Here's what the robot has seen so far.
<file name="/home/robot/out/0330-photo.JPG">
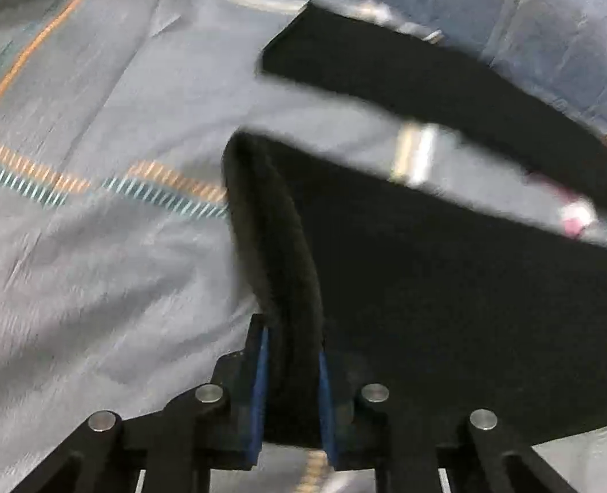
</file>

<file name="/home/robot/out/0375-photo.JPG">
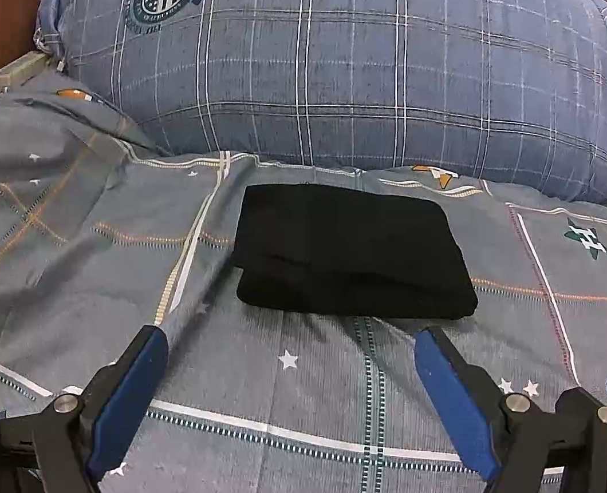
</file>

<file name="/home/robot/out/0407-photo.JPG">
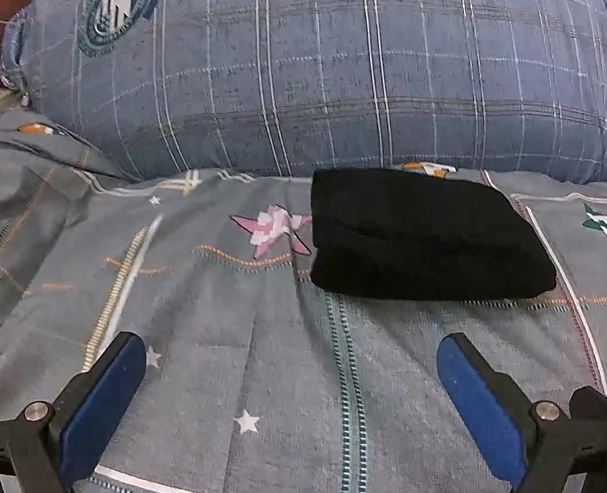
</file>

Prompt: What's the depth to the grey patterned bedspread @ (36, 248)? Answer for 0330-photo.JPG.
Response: 12.2cm.

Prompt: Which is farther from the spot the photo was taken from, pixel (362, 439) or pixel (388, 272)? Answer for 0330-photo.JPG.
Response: Pixel (388, 272).

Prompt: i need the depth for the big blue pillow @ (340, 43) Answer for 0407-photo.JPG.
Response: 43.6cm.

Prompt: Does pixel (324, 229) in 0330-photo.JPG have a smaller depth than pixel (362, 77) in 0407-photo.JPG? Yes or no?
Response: Yes.

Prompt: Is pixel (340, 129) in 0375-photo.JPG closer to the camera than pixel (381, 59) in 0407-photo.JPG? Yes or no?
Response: No.

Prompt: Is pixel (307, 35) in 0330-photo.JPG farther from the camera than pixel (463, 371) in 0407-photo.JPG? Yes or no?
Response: Yes.

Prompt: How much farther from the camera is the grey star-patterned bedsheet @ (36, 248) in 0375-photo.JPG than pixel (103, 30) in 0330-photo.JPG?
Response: 14.7cm.

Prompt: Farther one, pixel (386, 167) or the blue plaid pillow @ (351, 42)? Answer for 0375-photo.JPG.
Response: Pixel (386, 167).

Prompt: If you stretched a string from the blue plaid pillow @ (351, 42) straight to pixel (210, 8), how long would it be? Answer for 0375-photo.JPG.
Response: 23.6cm.

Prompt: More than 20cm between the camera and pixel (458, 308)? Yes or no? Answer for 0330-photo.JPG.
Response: No.

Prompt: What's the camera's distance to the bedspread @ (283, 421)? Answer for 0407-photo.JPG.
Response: 21.3cm.

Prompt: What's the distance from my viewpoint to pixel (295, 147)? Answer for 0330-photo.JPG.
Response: 16.5cm.

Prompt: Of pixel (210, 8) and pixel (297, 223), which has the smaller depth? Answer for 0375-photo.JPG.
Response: Pixel (297, 223).

